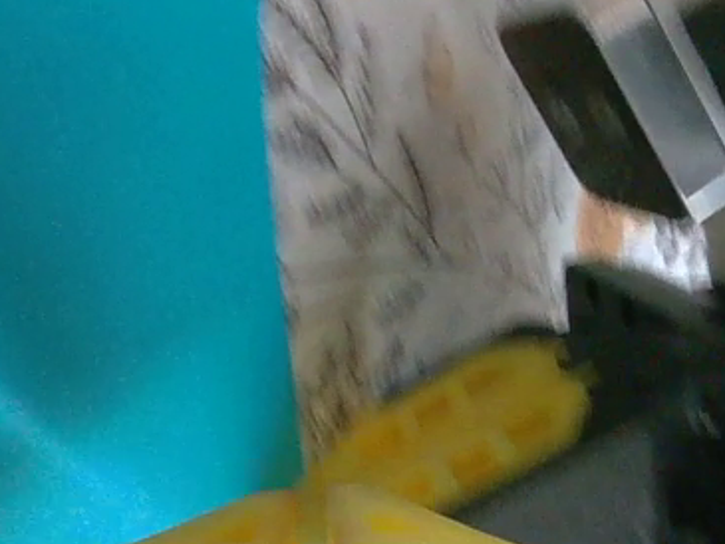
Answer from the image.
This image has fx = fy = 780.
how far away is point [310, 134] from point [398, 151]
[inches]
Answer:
1.1 in
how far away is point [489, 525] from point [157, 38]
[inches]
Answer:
3.3 in
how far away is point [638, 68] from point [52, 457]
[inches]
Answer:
4.0 in
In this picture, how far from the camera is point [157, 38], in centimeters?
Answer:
10.7 cm
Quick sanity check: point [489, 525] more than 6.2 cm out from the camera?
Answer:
Yes
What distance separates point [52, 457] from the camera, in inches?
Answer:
4.0 in
